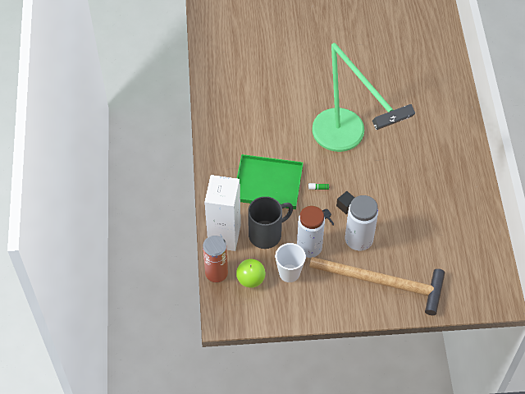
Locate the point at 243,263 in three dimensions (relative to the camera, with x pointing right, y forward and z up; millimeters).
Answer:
(-44, 2461, -153)

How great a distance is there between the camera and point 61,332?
8.109 ft

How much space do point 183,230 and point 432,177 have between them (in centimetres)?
120.7

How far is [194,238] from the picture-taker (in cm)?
361.8

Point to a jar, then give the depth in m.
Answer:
(311, 231), 2.426 m

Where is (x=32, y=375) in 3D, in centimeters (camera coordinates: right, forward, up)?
(-71.9, 334.9, -55.7)

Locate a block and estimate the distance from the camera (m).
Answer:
(344, 202), 2.579 m

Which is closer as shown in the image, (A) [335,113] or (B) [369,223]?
(B) [369,223]

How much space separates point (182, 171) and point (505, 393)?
2036 millimetres

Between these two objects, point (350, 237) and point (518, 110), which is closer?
point (350, 237)

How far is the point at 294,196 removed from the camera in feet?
8.606

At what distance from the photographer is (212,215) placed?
2.422 m

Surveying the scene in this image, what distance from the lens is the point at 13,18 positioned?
4.145m

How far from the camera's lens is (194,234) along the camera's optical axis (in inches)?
142.78

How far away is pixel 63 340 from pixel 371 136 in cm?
91.4

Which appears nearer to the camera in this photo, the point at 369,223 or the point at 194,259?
the point at 369,223

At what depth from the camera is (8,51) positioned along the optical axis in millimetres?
4056

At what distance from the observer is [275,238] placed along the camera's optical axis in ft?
8.272

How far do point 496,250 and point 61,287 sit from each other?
1.030m
